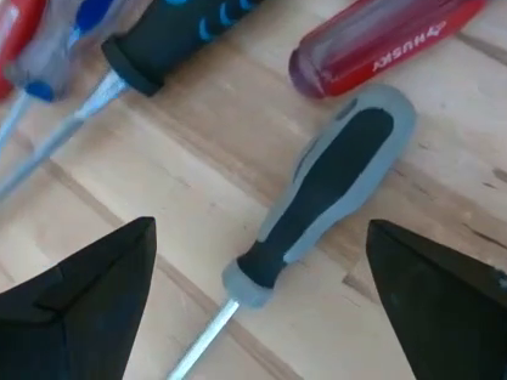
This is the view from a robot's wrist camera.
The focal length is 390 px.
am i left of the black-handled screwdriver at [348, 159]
yes
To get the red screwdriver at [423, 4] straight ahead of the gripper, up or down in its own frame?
up
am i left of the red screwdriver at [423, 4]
yes
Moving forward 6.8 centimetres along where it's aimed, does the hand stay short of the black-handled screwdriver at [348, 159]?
no
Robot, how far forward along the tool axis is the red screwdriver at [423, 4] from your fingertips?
0.050 metres
